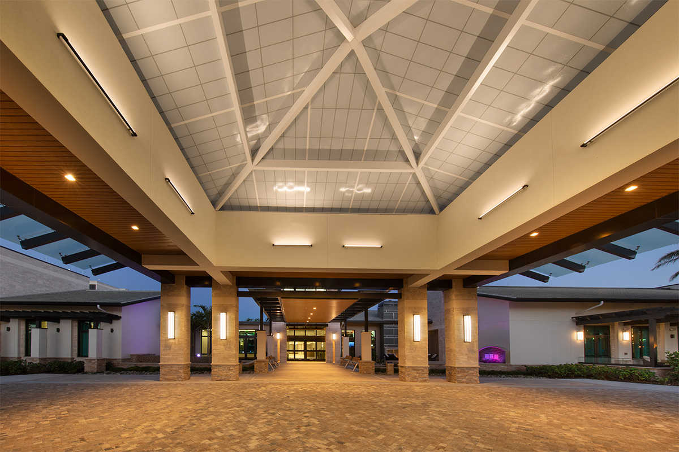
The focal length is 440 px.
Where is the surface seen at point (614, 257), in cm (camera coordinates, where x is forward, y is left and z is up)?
(1641, -1014, -118)

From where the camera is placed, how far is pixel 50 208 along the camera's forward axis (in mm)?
9570

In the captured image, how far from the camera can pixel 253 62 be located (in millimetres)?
9016

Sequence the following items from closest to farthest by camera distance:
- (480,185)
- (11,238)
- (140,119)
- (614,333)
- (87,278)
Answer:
(140,119)
(480,185)
(11,238)
(614,333)
(87,278)

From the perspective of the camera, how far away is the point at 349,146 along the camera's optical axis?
13.2m

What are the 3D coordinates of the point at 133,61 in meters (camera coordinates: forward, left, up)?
(7.53, 3.49, 2.79)

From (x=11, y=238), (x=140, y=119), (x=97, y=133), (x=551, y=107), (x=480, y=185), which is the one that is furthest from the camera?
(x=11, y=238)

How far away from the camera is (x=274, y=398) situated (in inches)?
546

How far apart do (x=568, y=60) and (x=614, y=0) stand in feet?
4.36

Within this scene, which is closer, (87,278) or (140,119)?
(140,119)

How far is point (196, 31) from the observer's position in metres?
7.51

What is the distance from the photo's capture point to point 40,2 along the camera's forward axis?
180 inches

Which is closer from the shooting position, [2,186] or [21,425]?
[2,186]

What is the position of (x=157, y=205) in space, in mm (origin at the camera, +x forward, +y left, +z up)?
(8703, 3563, 393)

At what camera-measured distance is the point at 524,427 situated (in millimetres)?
9516

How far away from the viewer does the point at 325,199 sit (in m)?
15.3

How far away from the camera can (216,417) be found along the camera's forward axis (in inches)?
412

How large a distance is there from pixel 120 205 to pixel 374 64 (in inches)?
251

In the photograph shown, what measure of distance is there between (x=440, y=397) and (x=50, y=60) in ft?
44.7

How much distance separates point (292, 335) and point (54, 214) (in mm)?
38040

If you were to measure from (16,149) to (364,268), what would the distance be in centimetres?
1104

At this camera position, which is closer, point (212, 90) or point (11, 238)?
point (212, 90)

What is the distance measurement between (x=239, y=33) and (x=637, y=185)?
7.76m
